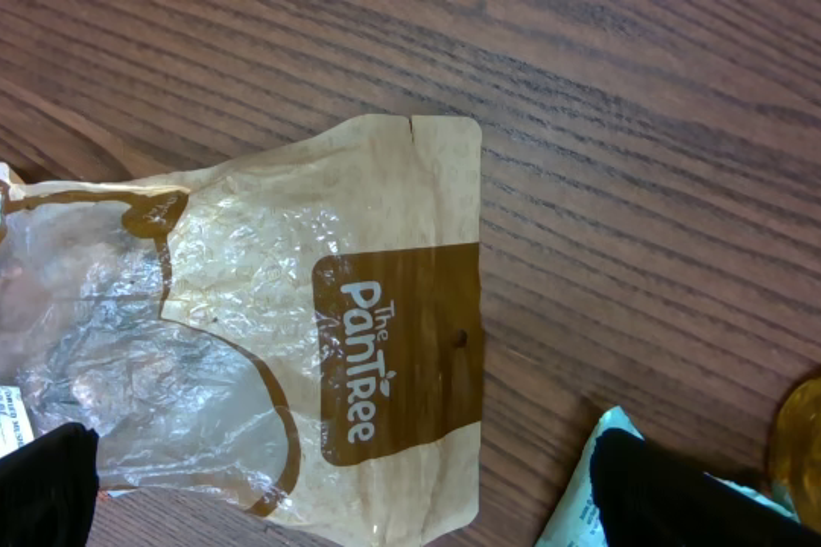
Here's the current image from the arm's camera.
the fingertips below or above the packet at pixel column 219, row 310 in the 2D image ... below
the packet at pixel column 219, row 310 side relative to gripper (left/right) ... left
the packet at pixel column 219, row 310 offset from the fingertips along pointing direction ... 6 centimeters
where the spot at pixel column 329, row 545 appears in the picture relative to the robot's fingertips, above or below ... below
